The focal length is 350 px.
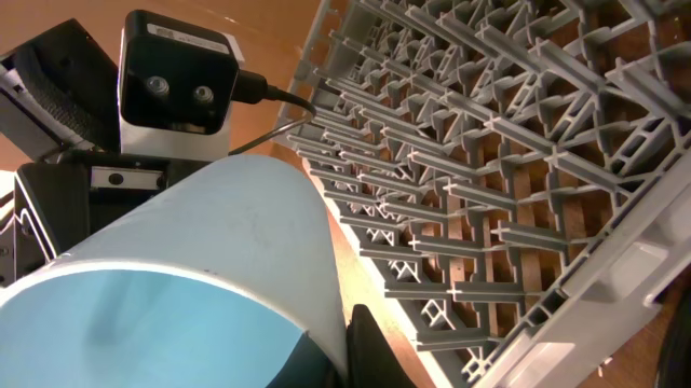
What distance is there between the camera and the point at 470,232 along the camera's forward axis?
0.340 m

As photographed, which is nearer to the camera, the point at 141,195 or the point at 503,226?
the point at 141,195

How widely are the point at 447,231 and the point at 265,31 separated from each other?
0.581 metres

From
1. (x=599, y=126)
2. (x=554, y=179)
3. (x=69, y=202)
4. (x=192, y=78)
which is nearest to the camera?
(x=69, y=202)

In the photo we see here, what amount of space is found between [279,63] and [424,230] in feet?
1.773

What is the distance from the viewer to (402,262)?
40.4 cm

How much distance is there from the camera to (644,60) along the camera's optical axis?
0.227 metres

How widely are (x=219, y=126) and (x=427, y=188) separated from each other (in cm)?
26.3

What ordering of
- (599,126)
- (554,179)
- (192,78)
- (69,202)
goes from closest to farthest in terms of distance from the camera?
(69,202) < (192,78) < (599,126) < (554,179)

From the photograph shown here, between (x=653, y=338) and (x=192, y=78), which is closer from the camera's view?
(x=192, y=78)

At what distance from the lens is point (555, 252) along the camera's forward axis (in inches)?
10.62

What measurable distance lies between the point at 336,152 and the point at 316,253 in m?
0.496

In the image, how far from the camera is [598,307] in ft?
0.603

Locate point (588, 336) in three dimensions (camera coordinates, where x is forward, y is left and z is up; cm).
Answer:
(20.3, -14.4, -8.4)

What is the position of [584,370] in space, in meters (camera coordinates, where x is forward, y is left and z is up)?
(0.235, -0.165, -0.121)

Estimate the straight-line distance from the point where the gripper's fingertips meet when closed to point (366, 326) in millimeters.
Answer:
19

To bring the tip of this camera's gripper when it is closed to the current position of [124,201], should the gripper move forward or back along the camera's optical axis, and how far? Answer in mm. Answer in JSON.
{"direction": "forward", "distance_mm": 78}

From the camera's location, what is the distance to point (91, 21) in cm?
61.2

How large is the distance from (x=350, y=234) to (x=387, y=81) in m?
0.211

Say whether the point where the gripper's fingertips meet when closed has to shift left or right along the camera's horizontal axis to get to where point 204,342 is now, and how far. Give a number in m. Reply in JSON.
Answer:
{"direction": "left", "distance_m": 0.043}

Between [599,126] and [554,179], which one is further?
[554,179]

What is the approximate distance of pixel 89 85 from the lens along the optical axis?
0.200 m

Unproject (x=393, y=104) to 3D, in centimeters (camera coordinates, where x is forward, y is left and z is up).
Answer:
(46.2, -6.7, 11.7)

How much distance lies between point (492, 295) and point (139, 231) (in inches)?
9.88

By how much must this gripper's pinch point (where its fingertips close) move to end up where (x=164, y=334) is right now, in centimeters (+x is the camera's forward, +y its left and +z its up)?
(1.0, 5.3, -0.8)

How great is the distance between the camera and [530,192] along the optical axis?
0.984ft

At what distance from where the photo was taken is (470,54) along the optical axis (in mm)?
381
